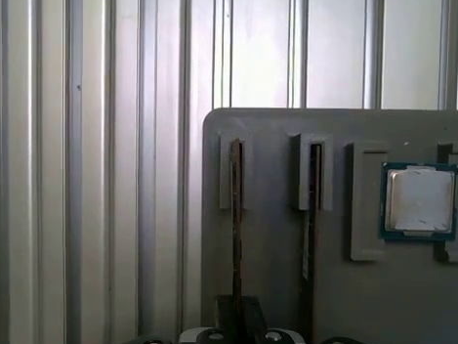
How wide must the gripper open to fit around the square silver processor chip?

3.2 centimetres

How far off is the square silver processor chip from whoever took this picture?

18.2 centimetres

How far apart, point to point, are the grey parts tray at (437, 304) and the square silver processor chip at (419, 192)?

6.2 centimetres

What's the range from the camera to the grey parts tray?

19.6 centimetres

